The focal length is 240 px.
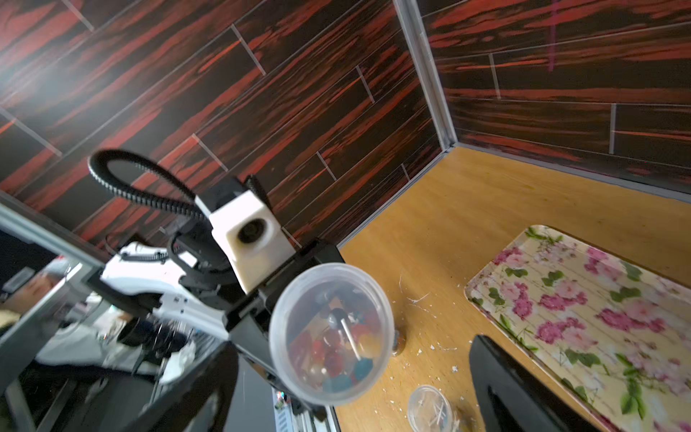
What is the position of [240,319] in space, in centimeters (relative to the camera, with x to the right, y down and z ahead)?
(-8.8, 7.9, 19.3)

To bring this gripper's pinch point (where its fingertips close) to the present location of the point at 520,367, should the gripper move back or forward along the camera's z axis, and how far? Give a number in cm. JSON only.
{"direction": "back", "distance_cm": 1.8}

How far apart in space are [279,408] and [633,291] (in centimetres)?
68.0

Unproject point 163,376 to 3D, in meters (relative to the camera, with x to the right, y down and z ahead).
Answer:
(-0.612, 0.498, 0.792)

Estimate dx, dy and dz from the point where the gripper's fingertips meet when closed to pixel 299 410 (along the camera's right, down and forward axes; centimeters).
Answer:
(-10.7, 33.7, 41.4)

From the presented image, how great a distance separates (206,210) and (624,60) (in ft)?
1.999

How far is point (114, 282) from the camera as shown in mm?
385

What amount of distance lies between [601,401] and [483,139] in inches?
24.98

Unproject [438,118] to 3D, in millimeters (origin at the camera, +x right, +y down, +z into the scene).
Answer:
(306, -307, 835)

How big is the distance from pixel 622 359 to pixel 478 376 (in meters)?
0.415

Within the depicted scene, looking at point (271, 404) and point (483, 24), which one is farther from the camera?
point (271, 404)

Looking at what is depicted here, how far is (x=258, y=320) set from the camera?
0.185m

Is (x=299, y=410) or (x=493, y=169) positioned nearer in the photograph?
(x=299, y=410)

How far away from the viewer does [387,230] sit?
2.444ft

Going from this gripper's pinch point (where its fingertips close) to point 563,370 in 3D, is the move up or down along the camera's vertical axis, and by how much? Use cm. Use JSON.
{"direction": "down", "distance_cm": 16.2}

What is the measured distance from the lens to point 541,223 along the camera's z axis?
50.8 cm

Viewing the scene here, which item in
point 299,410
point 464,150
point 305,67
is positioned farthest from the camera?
point 464,150

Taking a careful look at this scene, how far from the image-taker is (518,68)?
0.522 metres

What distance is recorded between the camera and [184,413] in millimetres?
70

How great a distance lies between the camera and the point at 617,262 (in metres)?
0.393

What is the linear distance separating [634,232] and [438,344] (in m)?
0.381

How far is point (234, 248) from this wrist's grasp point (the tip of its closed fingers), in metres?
0.102

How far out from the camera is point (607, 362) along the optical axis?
0.332 m

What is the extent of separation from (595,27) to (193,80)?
770 millimetres

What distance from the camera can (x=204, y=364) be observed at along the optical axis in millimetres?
80

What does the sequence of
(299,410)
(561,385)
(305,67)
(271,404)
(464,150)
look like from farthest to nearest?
(464,150)
(305,67)
(271,404)
(299,410)
(561,385)

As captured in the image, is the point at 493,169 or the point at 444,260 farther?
the point at 493,169
